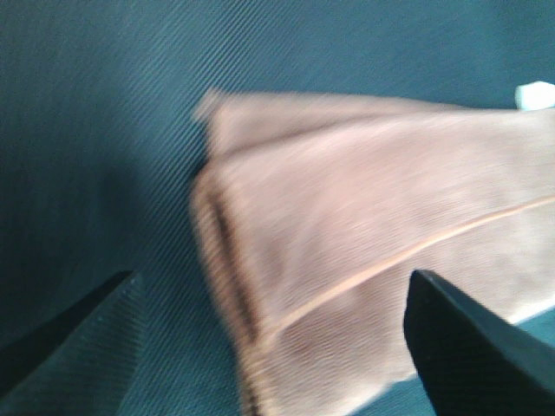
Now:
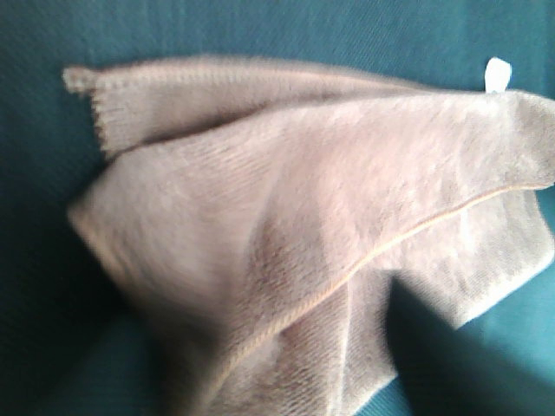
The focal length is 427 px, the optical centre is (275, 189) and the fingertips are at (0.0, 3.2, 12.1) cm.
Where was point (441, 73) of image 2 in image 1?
[483, 96]
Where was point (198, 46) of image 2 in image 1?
[301, 85]
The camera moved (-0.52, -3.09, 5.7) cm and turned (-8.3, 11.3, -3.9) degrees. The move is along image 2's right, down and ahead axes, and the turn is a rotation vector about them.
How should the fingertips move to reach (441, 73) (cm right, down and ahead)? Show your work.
In image 1: (483, 96)
Lens distortion: small
With the camera's turn undone = (483, 96) rotated by (8.3, -11.3, 3.9) degrees = (400, 49)
Shift in x = 400 − 441 = -41 px
Pixels from centre = 400 − 275 = 125 px
Depth = (focal length × move right − pixels from centre × move ahead) / shift = (427 × (-0.52) − 125 × 5.7) / (-41) = (-222.04 − 712.5) / (-41) = -934.54 / (-41) = 22.8 cm
Right of the camera = (x − centre x) × depth / focal length = (441 − 275) × 22.8 / 427 = 8.9 cm
Down from the camera = (y − centre y) × depth / focal length = (73 − 189) × 22.8 / 427 = -6.2 cm
From the fingertips = (right, down, depth) − fingertips = (8.9, -6.2, 22.8) − (0.0, 3.2, 12.1) = (8.9, -9.4, 10.7) cm
Would the fingertips close on that exact spot? no
